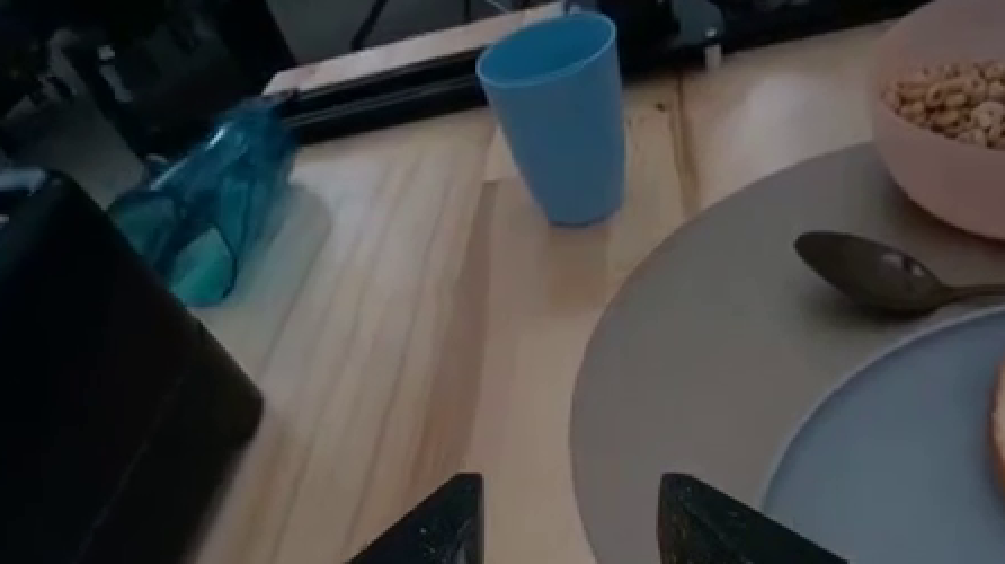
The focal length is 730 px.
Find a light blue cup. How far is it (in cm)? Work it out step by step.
Location: (568, 177)
Edge pixels: (544, 22), (562, 224)
Size in pixels = sqrt((562 - 544)^2 + (224 - 22)^2) = 203 px
Actual size ≈ 11.3 cm
Distance = focal length * actual size / size in pixels = 730 * 11.3 / 203 = 40.6 cm
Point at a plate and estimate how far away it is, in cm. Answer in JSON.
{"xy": [884, 490], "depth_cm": 27.2}
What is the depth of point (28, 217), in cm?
29.5
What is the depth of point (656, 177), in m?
0.463
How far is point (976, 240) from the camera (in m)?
0.351
